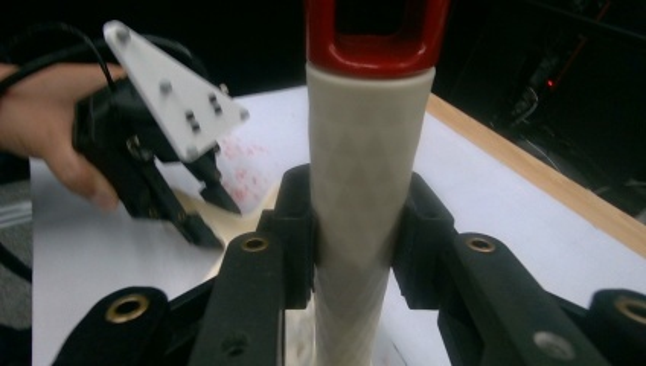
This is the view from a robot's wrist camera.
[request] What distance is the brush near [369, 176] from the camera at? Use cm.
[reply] 7.1 cm from the camera.
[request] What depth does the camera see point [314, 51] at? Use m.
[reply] It's roughly 0.061 m from the lens.
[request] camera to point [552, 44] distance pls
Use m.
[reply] It's roughly 1.572 m from the lens.
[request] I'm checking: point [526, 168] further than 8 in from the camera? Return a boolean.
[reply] true
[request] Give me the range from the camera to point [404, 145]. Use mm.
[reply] Maybe 69 mm.
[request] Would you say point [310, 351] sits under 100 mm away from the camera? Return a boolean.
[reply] false
